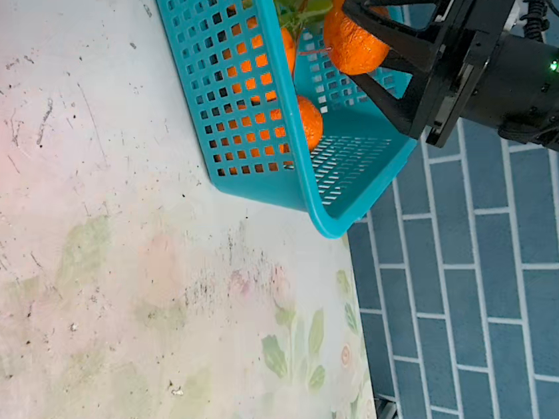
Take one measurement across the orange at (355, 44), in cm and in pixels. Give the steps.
Physical size ≈ 5.8 cm
Edge pixels: (334, 0), (368, 72)
Size in pixels = √((368 - 334)² + (72 - 0)²) = 80 px
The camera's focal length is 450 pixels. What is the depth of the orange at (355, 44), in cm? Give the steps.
Distance from the camera = focal length × physical size / size in pixels = 450 × 5.8 / 80 = 32.6 cm
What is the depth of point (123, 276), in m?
0.290
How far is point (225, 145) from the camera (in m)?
0.331
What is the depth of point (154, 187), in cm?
31.8
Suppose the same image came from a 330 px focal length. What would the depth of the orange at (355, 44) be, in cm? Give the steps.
Distance from the camera = focal length × physical size / size in pixels = 330 × 5.8 / 80 = 23.9 cm
